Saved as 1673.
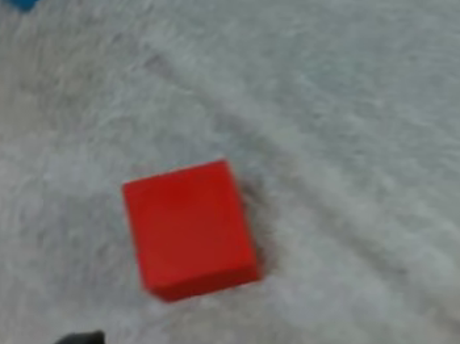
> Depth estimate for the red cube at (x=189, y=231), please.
30.3 centimeters
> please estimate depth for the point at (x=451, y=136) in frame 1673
32.2 centimeters
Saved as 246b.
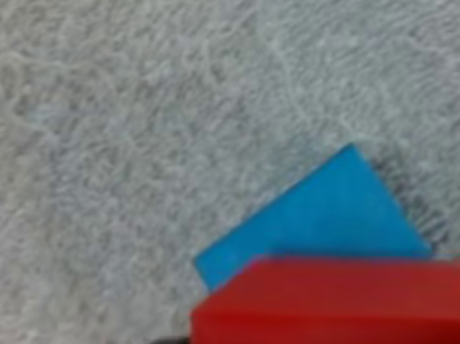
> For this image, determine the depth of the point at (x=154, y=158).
20.4 centimeters
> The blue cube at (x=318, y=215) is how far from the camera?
15.8 centimeters
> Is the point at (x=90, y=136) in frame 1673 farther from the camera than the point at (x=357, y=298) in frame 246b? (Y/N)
Y
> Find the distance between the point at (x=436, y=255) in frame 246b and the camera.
18.9 centimeters
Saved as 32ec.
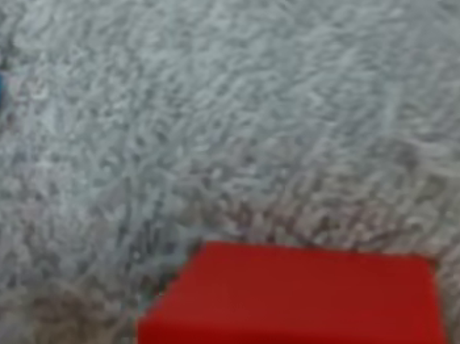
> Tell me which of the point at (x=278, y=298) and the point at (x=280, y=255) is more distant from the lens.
the point at (x=280, y=255)
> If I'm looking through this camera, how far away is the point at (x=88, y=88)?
14.3 centimeters
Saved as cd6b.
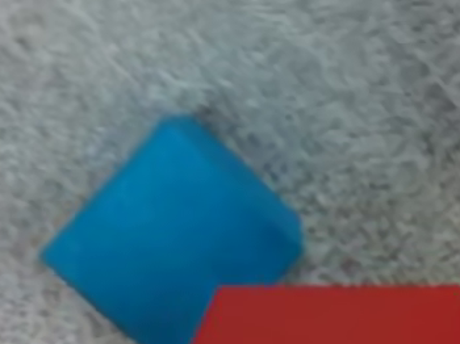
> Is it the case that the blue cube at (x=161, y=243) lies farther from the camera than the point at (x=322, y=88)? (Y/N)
N
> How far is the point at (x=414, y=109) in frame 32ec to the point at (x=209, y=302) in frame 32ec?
4.9 centimeters
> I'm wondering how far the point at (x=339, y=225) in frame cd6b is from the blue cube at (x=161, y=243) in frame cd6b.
5.5 centimeters
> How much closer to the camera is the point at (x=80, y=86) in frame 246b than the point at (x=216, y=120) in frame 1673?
13.1 centimeters
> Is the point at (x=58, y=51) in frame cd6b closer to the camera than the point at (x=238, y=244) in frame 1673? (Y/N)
Y
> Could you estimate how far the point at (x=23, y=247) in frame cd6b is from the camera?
21.0 centimeters
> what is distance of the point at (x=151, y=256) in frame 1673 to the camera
30.3 centimeters
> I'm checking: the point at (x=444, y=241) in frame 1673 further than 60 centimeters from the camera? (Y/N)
N
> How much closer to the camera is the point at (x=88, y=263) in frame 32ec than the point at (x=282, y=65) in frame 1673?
19.6 centimeters
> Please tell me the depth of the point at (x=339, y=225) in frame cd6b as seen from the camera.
20.5 centimeters
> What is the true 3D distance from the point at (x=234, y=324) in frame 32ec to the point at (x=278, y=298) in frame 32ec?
1.2 centimeters
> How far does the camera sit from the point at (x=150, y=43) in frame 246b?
20.8 centimeters
